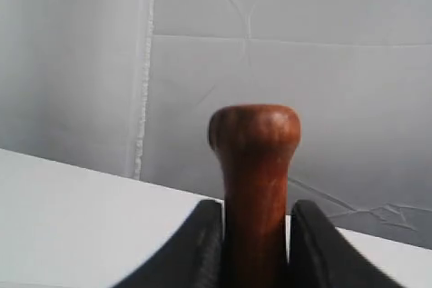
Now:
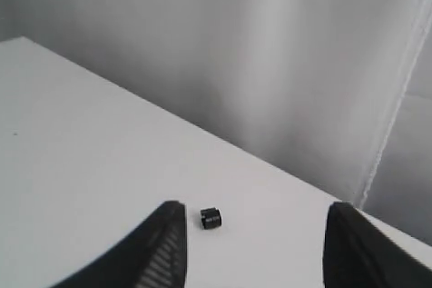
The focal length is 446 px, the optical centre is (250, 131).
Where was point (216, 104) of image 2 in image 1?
out of view
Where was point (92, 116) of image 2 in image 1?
out of view
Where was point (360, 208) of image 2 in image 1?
[137, 184]
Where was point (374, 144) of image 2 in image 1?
[134, 99]
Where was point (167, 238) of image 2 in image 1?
on the gripper
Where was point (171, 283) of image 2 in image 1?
on the gripper
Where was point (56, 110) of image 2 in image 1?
out of view
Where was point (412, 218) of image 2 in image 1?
[192, 180]
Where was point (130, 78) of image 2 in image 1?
out of view
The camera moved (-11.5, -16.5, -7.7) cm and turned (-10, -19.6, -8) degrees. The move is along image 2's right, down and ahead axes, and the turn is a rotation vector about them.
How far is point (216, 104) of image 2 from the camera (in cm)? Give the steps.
Same point in image 1: out of view, so can't triangulate
Estimated depth ≈ 77.7 cm
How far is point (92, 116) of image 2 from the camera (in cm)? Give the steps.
Same point in image 1: out of view, so can't triangulate
Estimated depth ≈ 76.6 cm
